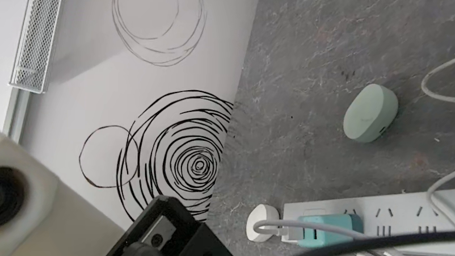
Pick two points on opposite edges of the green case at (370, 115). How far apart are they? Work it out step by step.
Real span ≈ 5.1 cm
Edges: (351, 102), (389, 127)
Span in pixels = √((389 - 351)² + (127 - 102)²) = 45 px
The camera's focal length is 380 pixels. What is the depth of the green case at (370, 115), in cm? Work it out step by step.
Depth = focal length · real span / span in pixels = 380 · 5.1 / 45 = 43.1 cm
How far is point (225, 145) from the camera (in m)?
0.803
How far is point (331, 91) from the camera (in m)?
0.516
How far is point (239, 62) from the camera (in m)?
0.876
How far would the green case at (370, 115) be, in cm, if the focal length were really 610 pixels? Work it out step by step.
Depth = focal length · real span / span in pixels = 610 · 5.1 / 45 = 69.1 cm
